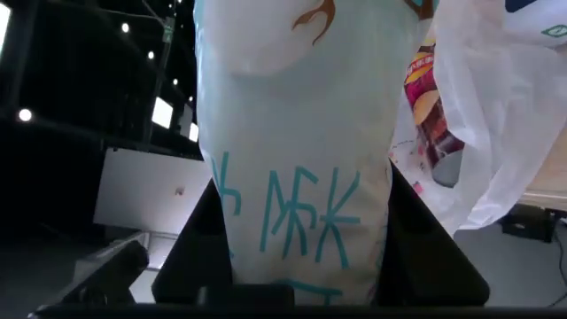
depth of point (x=422, y=90)
I need it in inches. Answer in JSON.
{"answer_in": 14.1}

Let me know the depth of point (x=552, y=88). I need it in inches. Answer in JSON.
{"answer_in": 9.3}

How much distance lies between point (x=552, y=88) and point (x=422, y=90), point to point, in inches? Answer in JSON.
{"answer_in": 5.2}

